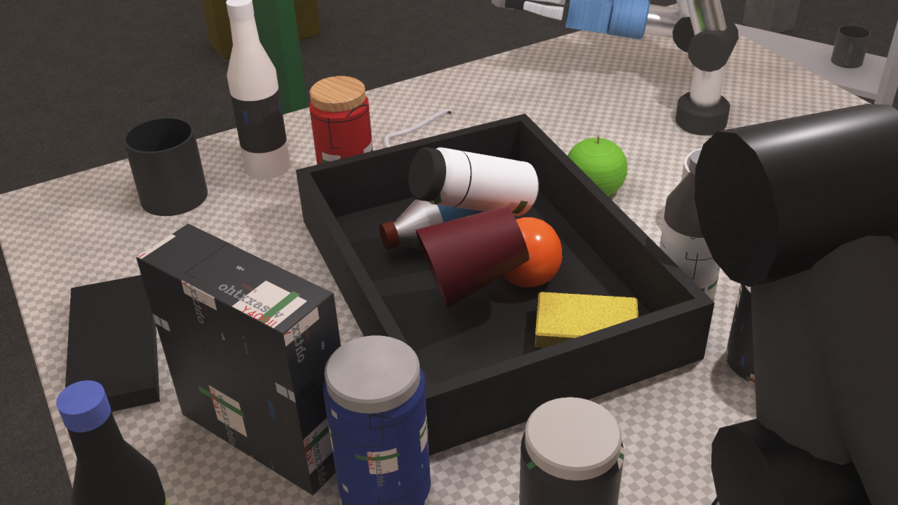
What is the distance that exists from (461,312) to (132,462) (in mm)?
435

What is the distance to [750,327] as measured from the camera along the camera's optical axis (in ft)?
2.890

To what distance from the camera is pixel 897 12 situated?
11.009 feet

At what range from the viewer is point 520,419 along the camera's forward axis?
88.4cm

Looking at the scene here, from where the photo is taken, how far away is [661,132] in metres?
1.292

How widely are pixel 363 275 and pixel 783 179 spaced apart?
1.568 ft

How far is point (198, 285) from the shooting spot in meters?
0.757

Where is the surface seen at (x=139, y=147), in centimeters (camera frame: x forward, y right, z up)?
(117.6, -38.6, 13.1)

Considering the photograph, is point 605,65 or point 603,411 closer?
point 603,411

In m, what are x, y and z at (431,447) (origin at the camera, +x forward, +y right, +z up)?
(0.854, -0.016, -0.176)

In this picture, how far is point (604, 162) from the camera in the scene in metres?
1.125

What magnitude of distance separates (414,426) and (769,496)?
267mm

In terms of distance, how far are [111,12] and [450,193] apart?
2979mm

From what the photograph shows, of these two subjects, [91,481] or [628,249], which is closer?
[91,481]

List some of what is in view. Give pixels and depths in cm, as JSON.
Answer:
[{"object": "jar", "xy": [472, 180], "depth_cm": 98.3}]

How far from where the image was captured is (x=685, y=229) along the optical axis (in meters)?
0.928

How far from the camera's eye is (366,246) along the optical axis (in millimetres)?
1104

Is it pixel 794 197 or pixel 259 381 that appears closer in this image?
pixel 794 197
